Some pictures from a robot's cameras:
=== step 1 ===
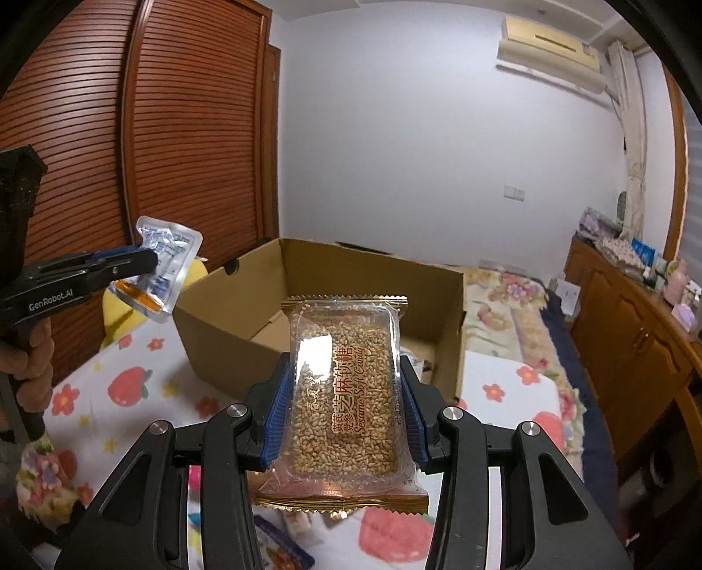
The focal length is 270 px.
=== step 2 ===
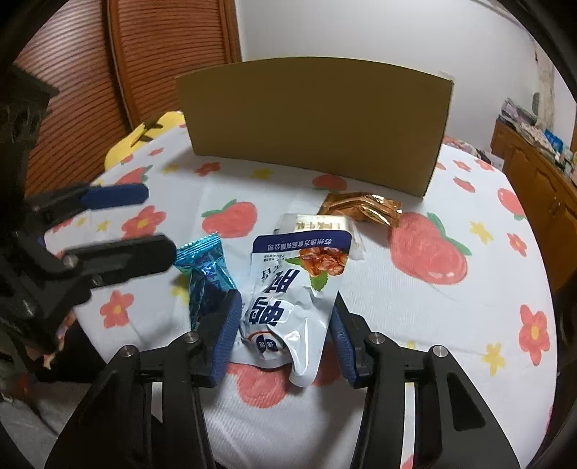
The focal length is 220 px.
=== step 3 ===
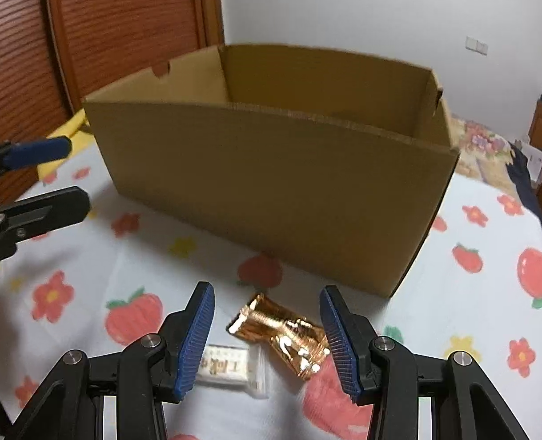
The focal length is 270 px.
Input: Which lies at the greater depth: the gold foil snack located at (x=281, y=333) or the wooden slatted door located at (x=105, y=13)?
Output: The wooden slatted door
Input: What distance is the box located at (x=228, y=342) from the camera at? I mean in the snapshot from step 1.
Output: 22.8cm
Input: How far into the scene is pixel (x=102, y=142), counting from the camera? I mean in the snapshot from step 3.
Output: 22.7cm
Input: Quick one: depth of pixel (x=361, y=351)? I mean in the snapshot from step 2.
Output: 7.1cm
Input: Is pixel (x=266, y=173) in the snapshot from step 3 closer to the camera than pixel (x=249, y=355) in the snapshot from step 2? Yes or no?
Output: No
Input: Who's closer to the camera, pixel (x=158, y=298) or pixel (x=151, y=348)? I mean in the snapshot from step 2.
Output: Pixel (x=151, y=348)
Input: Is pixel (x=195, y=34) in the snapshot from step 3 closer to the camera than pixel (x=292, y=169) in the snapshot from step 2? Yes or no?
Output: No
